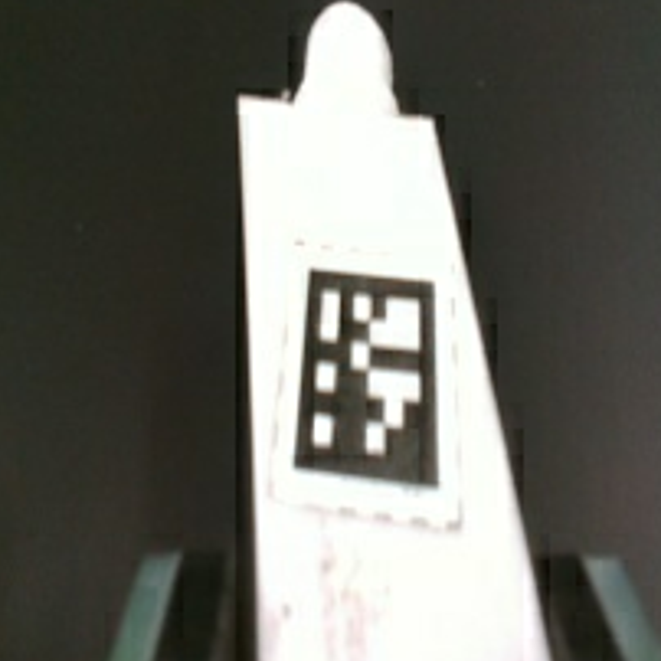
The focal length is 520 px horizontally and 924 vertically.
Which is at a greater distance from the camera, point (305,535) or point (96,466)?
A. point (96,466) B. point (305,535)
A
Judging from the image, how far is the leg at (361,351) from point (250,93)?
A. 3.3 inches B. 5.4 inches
A
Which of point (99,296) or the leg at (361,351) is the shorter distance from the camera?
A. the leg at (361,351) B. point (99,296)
A
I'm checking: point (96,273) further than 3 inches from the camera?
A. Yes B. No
A
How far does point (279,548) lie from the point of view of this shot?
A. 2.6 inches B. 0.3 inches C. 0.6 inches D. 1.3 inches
A
